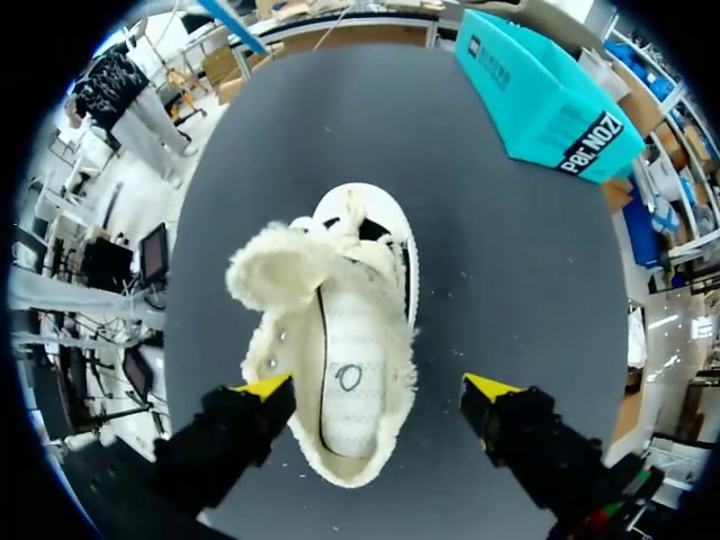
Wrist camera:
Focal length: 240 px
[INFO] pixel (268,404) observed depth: 3 inches
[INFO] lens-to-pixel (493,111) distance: 10 inches
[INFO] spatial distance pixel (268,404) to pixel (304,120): 14 inches
